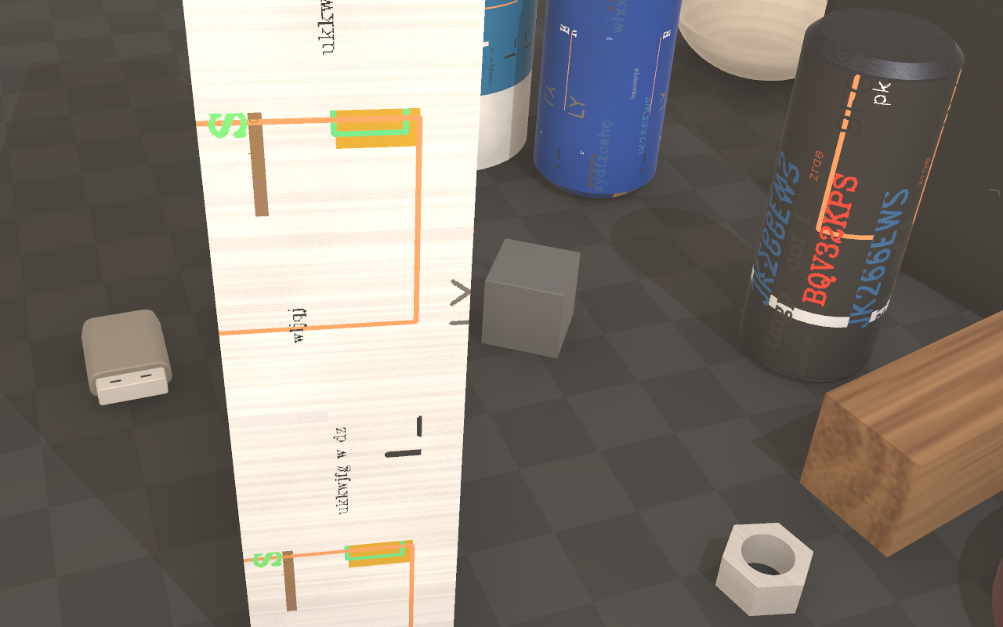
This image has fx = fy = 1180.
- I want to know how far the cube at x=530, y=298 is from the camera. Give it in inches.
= 17.7
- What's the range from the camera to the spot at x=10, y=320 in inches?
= 18.2
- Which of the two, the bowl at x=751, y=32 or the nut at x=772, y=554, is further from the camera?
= bowl
